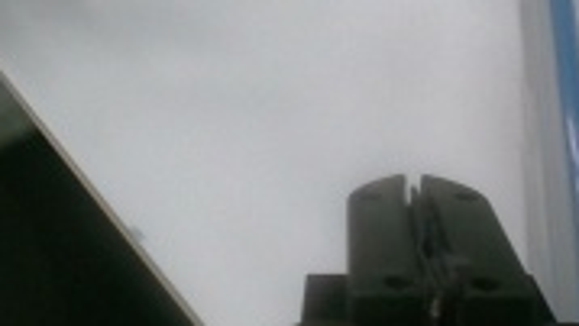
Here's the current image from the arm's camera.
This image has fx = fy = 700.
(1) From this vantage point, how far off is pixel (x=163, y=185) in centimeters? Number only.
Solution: 22.1
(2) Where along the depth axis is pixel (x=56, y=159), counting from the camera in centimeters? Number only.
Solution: 24.4
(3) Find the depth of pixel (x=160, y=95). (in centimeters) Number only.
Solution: 24.9
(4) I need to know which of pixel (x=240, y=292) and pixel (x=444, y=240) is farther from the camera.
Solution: pixel (x=240, y=292)
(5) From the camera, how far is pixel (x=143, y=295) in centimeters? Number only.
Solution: 19.8
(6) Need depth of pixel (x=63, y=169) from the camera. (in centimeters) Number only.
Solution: 24.0
